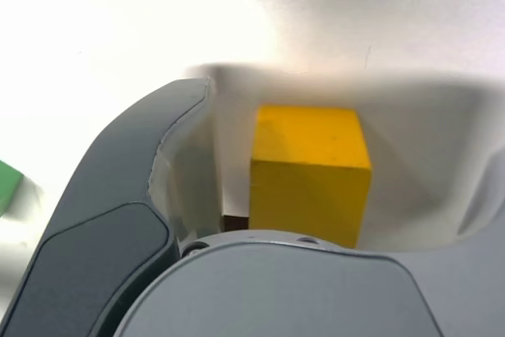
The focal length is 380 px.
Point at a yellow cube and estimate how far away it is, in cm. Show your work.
Pixel: (311, 159)
Edge pixels: (250, 163), (370, 181)
Apparent span = √((370 − 250)² + (181 − 163)²) = 121 px
Physical span ≈ 4.0 cm
Depth = focal length × physical span ÷ apparent span = 380 × 4.0 ÷ 121 = 12.6 cm
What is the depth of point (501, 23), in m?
0.130
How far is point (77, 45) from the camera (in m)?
0.166
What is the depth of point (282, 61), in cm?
15.2
